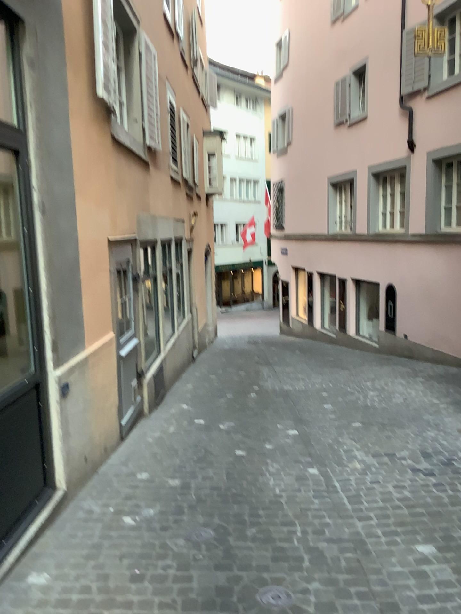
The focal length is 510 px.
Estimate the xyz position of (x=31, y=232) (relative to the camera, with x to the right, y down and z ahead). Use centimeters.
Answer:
(-126, -46, 321)

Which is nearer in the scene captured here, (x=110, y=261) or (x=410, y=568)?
(x=410, y=568)

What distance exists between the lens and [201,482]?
400 cm

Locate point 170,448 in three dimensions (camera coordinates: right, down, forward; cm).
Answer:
(-57, 134, 476)

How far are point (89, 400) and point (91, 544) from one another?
1.31m

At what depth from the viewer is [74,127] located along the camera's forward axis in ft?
12.8

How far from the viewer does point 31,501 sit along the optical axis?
311 centimetres

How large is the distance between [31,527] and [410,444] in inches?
132

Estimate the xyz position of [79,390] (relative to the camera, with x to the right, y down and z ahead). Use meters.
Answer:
(-1.17, 0.66, 3.92)

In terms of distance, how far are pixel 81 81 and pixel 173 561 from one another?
141 inches

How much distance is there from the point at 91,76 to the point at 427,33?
116 inches

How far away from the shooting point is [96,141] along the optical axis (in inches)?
173

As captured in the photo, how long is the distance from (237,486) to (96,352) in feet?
5.23

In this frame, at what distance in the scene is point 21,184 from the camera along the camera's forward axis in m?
3.15

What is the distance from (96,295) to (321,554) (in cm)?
265

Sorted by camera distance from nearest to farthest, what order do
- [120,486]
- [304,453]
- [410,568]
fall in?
[410,568] < [120,486] < [304,453]

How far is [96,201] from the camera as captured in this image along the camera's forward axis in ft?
14.3

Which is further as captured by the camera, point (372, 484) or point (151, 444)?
point (151, 444)

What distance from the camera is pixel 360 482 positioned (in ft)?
13.0

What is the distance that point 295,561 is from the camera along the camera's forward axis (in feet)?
9.36

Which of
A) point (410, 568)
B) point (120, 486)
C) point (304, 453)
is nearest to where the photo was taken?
point (410, 568)

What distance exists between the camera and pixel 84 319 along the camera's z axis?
4.02 metres

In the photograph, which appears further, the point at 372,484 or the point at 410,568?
the point at 372,484
